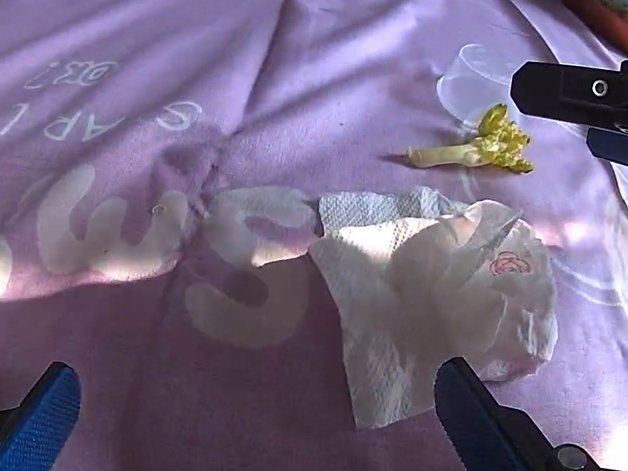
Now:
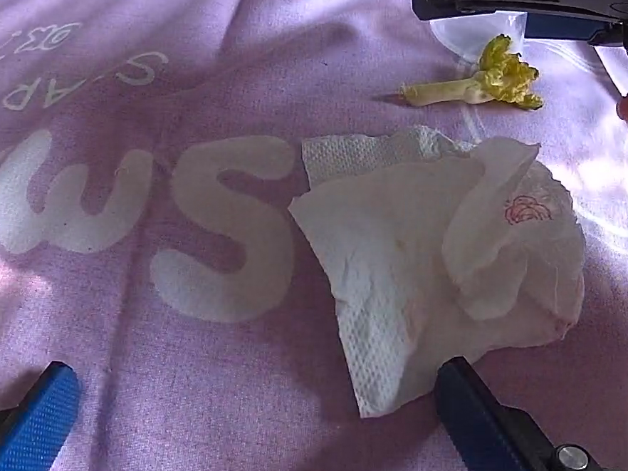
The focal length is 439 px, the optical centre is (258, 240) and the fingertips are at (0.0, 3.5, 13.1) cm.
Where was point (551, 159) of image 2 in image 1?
[537, 219]
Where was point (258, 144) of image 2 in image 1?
[281, 194]
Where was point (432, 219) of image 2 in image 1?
[428, 267]
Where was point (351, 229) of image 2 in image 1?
[359, 273]
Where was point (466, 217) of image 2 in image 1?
[457, 267]
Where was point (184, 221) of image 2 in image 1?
[215, 259]
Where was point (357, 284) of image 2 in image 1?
[361, 319]
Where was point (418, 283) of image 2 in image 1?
[411, 321]
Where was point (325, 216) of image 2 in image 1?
[337, 260]
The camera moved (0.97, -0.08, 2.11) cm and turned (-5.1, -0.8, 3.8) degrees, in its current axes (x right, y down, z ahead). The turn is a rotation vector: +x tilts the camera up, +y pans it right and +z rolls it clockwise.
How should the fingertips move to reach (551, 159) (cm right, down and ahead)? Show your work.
Same point in image 1: (537, 219)
Lens distortion: too large to triangulate
Depth by eye ≈ 15.5 cm
Right of the camera ≈ 12.5 cm
Down from the camera ≈ -3.5 cm
From the fingertips = (right, down, depth) − fingertips = (12.5, -3.5, 15.5) − (0.0, 3.5, 13.1) = (12.5, -7.0, 2.4) cm
Between the fingers? no
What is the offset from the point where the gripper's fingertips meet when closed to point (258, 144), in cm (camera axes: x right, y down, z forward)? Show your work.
Same point in image 1: (281, 194)
Lens distortion: small
Without the rotation = (281, 194) rotated by (5.1, 0.8, -3.8) degrees = (283, 152)
Disparity in x = 283 − 258 = 25 px
Pixels from centre = 283 − 258 = 25 px
Depth = (focal length × move right − pixels from centre × move ahead) / disparity = (439 × 0.97 − 25 × 2.11) / 25 = (425.83 − 52.75) / 25 = 373.08 / 25 = 14.9 cm
Right of the camera = (x − centre x) × depth / focal length = (258 − 258) × 14.9 / 439 = 0.0 cm
Down from the camera = (y − centre y) × depth / focal length = (144 − 240) × 14.9 / 439 = -3.3 cm
From the fingertips = (right, down, depth) − fingertips = (0.0, -3.3, 14.9) − (0.0, 3.5, 13.1) = (0.0, -6.8, 1.8) cm
Between the fingers? no
